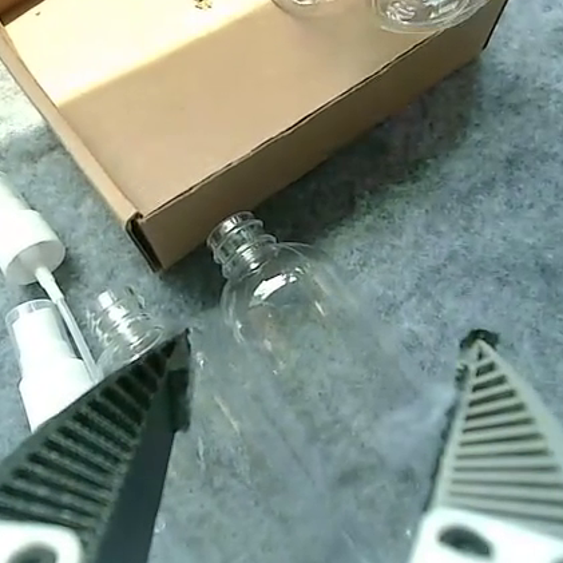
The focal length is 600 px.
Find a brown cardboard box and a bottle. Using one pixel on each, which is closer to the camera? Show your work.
Brown cardboard box: at (191, 96), depth ≈ 23.9 cm
Bottle: at (352, 417), depth ≈ 18.9 cm
Depths: 18.9 < 23.9
Closer: bottle
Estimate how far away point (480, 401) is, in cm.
10.4
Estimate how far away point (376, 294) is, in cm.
20.1
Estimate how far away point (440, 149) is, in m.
0.22
